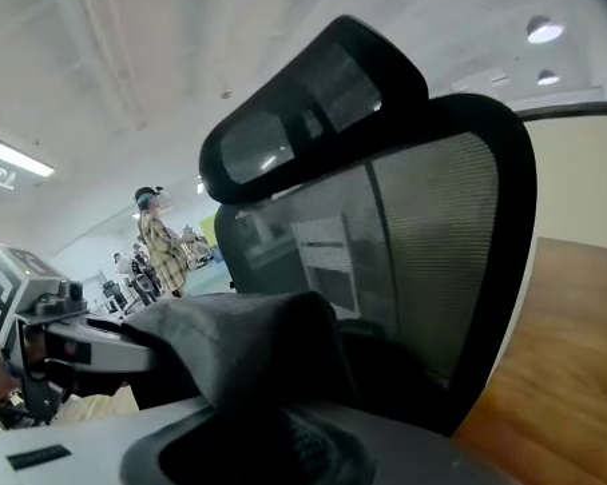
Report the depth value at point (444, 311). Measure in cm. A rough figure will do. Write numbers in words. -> Twenty-three centimetres.
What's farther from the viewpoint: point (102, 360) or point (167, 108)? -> Point (167, 108).
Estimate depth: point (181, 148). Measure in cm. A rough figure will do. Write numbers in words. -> Three hundred sixteen centimetres.
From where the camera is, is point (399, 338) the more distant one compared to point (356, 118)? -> Yes.
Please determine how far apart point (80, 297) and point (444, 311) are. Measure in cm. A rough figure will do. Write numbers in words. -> Forty-two centimetres.
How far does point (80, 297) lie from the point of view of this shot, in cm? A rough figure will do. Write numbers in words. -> Twelve centimetres.
